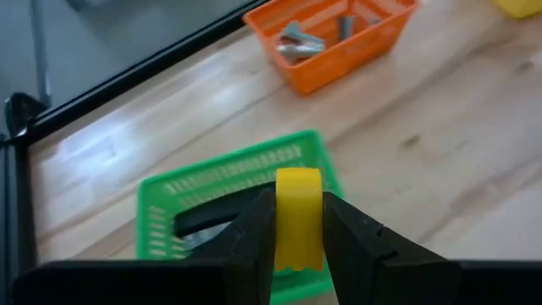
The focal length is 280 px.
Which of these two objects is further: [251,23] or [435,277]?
[251,23]

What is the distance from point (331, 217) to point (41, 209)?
1.114ft

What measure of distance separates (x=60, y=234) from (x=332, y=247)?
0.302 meters

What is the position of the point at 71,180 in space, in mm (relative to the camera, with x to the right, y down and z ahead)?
(-224, 29, 302)

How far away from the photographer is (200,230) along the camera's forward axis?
0.218 m

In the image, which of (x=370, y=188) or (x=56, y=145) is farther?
(x=56, y=145)

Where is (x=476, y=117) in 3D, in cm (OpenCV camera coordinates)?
(18.9, -3.5, 25.2)

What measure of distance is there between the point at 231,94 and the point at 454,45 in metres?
0.253

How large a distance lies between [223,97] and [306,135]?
0.479 feet

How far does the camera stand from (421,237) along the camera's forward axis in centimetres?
21.4

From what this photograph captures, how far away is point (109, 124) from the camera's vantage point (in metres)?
0.331

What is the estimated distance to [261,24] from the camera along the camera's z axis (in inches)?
12.53

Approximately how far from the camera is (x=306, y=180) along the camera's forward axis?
0.101m

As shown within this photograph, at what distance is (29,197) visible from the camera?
0.984ft

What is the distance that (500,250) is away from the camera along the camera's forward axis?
201 mm

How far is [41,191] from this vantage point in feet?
0.994

